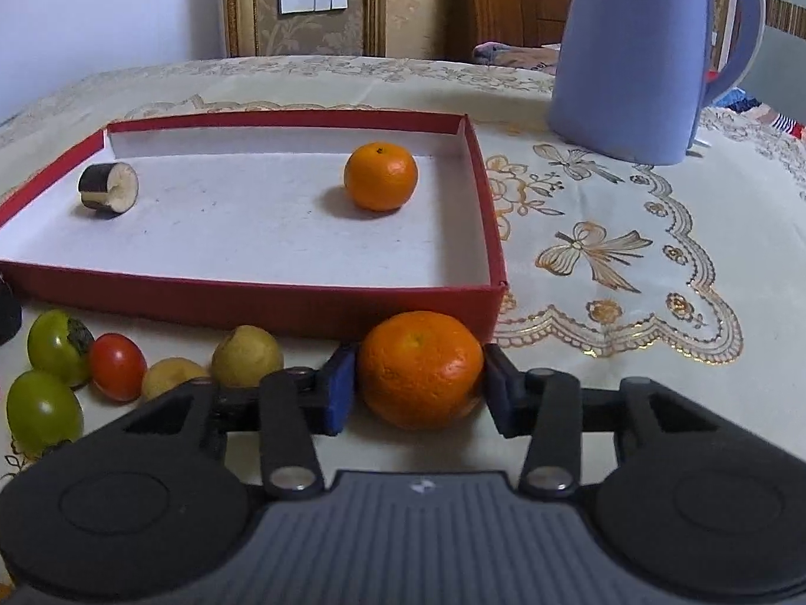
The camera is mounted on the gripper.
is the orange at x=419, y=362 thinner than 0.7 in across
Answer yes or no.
No
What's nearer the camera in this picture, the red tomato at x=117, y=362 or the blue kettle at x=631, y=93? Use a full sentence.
Of the red tomato at x=117, y=362 and the blue kettle at x=631, y=93, the shallower in depth is the red tomato.
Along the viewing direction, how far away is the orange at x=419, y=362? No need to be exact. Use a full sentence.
The distance between the lens and the orange at x=419, y=362 is 5 in.
